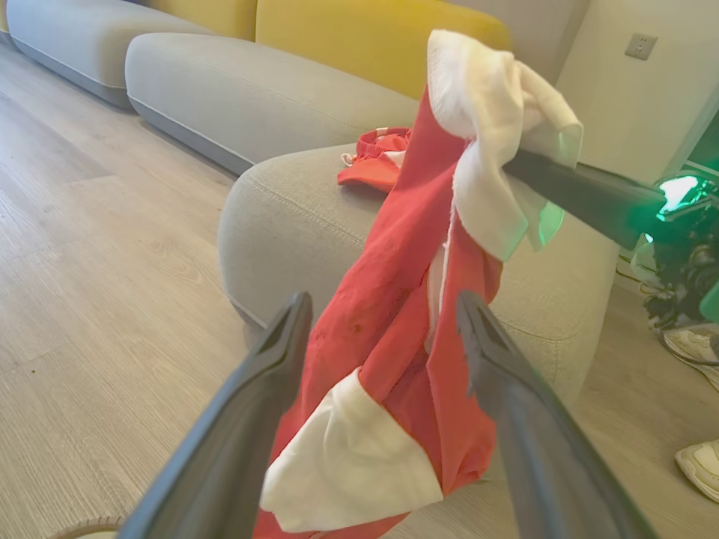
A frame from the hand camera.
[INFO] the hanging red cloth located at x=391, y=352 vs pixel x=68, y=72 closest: The hanging red cloth located at x=391, y=352.
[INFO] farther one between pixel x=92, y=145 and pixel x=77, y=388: Pixel x=92, y=145.
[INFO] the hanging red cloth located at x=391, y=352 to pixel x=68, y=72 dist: 89.9 in.
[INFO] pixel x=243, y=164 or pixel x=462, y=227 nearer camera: Pixel x=462, y=227.
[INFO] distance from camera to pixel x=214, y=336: 29.1 in.
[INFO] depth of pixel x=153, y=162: 51.4 in.
